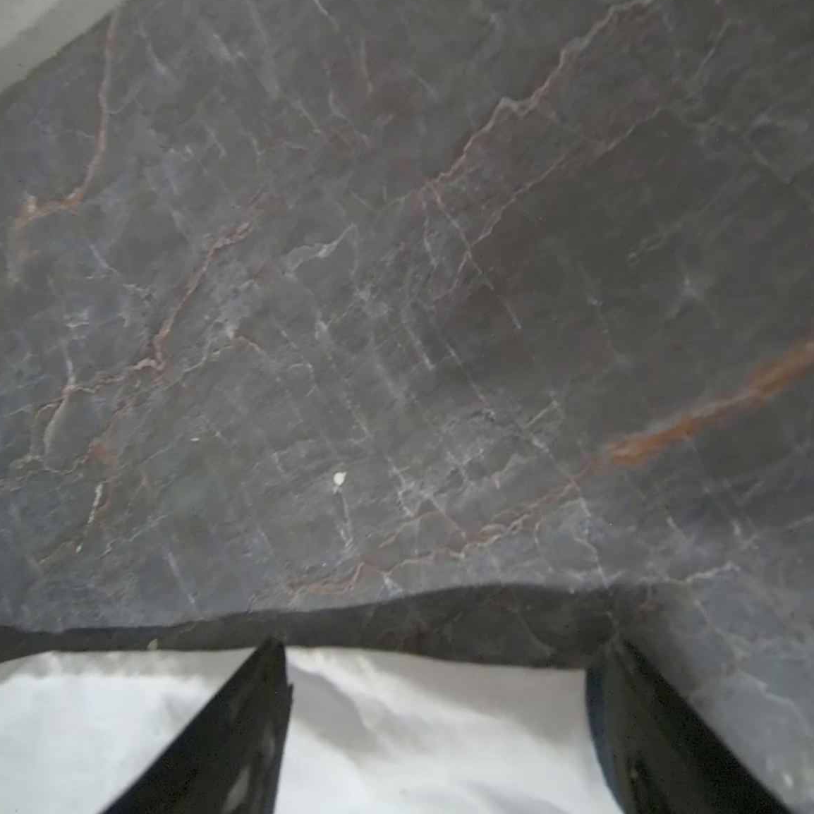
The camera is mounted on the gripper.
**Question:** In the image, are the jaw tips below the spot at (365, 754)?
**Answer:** No.

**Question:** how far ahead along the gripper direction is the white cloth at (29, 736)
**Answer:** Around 2.4 in forward.

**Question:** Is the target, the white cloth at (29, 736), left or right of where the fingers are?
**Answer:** That's left.

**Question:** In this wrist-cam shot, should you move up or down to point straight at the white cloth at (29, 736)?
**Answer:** That's a move down.

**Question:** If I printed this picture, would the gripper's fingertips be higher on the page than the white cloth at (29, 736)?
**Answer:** Yes.

